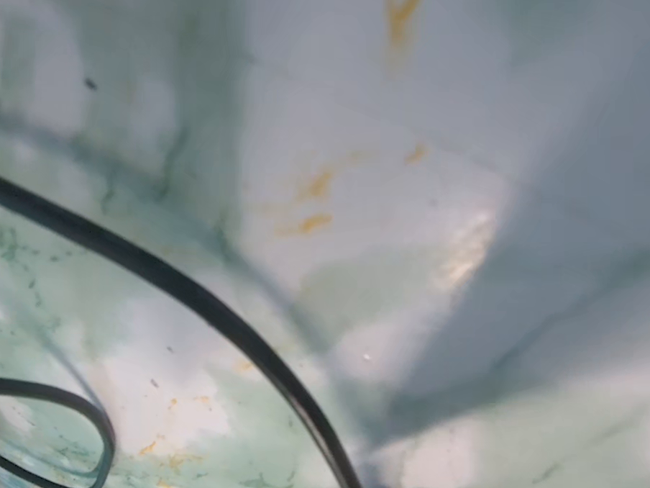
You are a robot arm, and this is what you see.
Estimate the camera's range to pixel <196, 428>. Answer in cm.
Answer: 12.3 centimetres from the camera.
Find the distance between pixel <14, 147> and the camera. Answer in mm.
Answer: 75 millimetres, roughly.
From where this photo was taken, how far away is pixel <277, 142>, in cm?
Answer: About 6.1 centimetres.
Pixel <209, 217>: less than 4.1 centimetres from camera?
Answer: No
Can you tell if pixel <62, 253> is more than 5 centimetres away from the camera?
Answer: Yes
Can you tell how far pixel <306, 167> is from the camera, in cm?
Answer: The camera is 6.3 centimetres from pixel <306, 167>.
